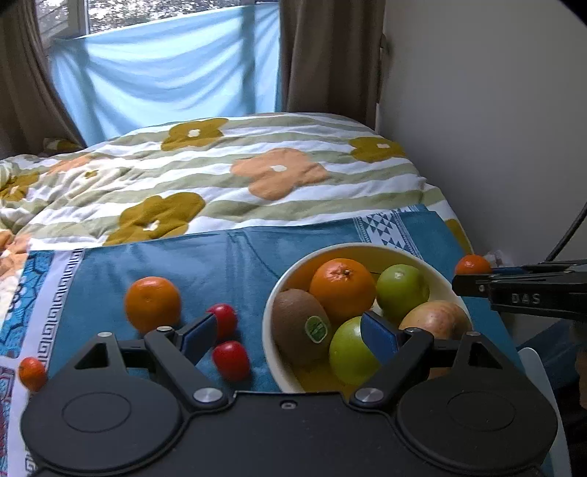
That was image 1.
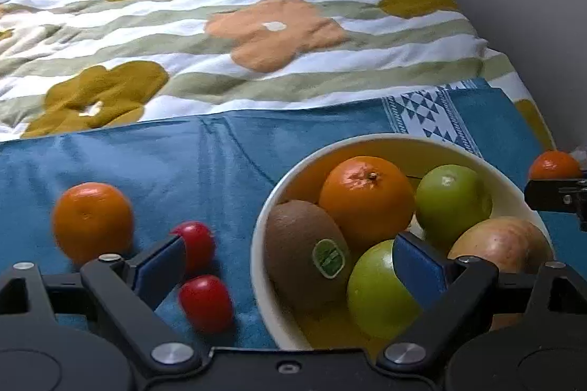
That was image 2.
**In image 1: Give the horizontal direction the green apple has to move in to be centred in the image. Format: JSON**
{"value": "left"}

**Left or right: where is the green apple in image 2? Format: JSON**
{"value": "right"}

